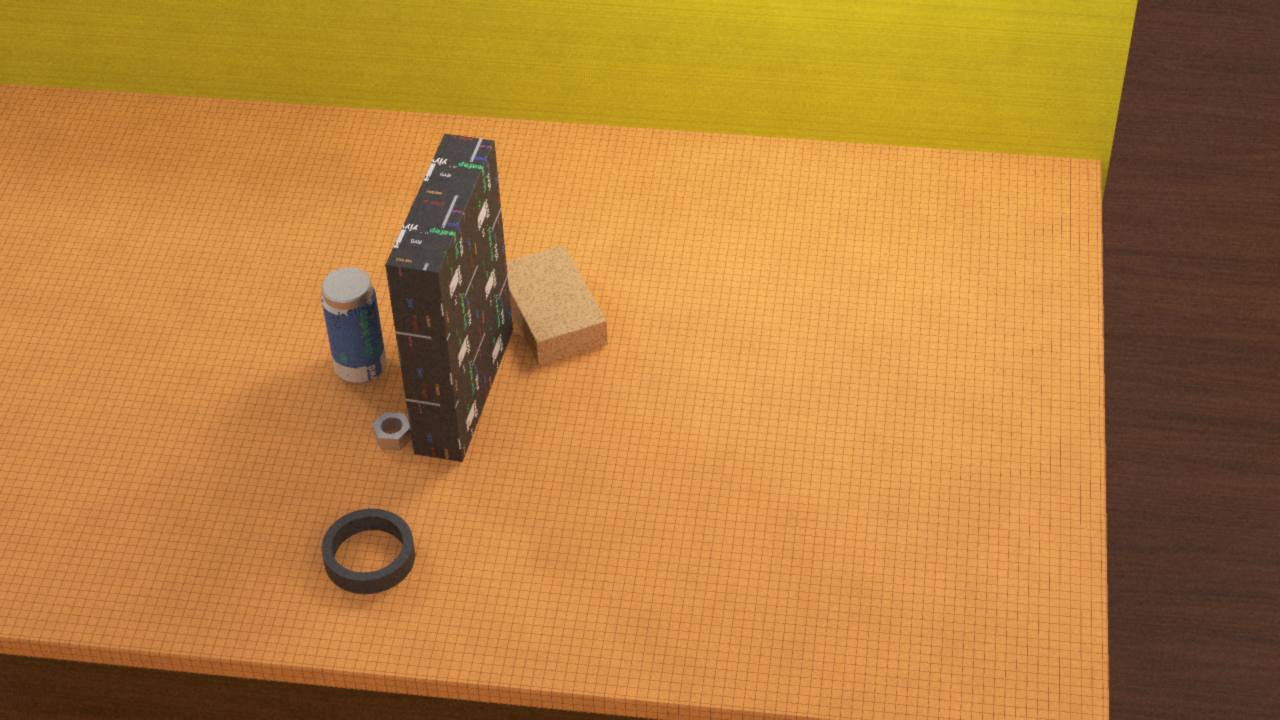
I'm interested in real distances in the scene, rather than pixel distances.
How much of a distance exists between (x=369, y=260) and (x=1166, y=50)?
1.931 meters

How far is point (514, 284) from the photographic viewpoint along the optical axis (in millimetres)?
2554

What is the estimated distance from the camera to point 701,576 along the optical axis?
230.1 cm

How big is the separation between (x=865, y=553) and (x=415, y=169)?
821 mm

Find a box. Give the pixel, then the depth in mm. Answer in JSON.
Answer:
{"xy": [554, 305], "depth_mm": 2529}

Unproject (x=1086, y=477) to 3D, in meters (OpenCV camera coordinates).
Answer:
(0.490, 0.129, 2.381)

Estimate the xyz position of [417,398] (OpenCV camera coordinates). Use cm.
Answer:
(-24.2, 4.2, 235.6)

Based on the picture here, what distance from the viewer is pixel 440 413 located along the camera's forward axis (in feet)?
7.759

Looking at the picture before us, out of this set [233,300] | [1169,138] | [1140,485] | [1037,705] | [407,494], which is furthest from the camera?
[1169,138]

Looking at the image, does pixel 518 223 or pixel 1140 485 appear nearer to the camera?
pixel 518 223

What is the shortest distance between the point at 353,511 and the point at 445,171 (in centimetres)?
38.7

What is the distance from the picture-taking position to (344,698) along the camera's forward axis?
3058 millimetres

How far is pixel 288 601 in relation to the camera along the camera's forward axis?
2292 millimetres

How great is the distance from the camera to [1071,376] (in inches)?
97.83

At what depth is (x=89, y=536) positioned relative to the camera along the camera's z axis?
2359mm

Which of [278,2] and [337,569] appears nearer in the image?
[337,569]

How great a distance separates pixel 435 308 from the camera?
224.4 centimetres

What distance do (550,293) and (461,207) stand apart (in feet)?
0.971
